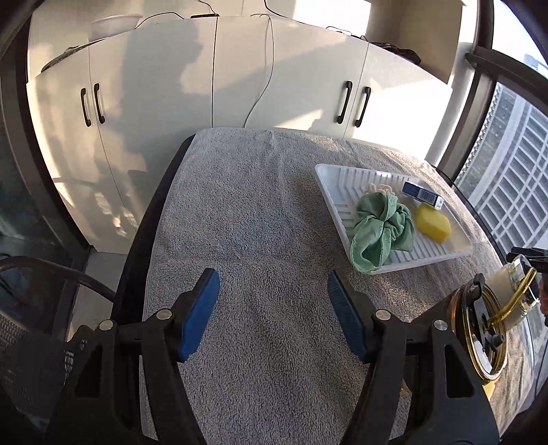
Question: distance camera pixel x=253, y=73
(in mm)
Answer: 431 mm.

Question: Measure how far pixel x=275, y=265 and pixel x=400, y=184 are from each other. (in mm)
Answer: 310 mm.

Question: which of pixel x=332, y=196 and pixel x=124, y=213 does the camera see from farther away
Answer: Pixel x=124, y=213.

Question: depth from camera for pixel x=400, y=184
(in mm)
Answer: 360 mm.

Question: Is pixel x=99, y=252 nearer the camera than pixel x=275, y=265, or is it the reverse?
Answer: Pixel x=275, y=265.

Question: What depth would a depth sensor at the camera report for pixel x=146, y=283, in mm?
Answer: 184 mm.

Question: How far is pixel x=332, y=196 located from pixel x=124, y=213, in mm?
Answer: 804 mm.

